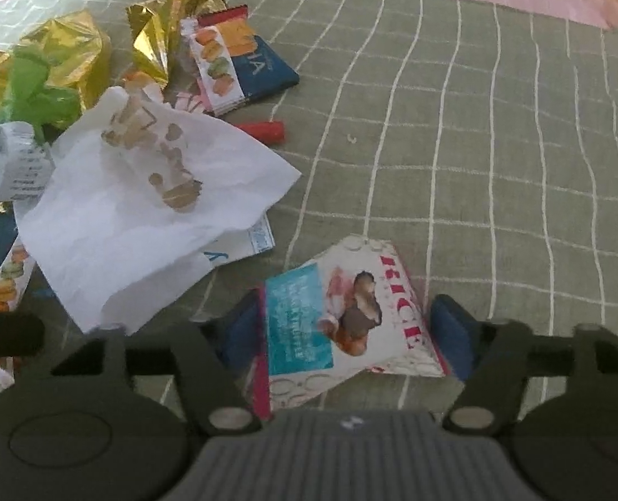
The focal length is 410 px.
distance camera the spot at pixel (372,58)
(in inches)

about 9.4 inches

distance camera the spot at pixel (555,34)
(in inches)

about 9.6 inches

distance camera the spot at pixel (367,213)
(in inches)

about 7.5 inches

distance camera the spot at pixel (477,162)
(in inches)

about 7.9 inches

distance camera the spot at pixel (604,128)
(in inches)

about 8.1 inches

